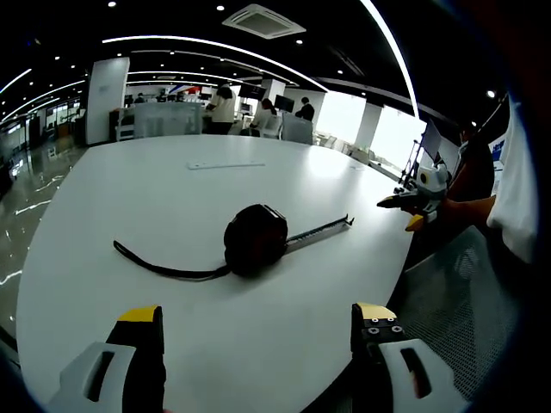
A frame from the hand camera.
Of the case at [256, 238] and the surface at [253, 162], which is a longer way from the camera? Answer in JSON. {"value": "surface at [253, 162]"}
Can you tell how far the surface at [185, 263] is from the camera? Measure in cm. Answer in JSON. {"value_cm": 22.6}
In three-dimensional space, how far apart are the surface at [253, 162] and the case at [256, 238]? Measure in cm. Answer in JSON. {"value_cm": 52.4}
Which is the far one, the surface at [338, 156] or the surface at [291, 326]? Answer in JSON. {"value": "surface at [338, 156]"}
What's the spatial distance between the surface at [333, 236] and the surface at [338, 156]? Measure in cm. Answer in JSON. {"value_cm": 139.9}
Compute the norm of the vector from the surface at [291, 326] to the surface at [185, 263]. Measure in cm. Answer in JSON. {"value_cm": 15.8}
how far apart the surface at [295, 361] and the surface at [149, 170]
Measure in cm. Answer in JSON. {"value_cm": 55.3}
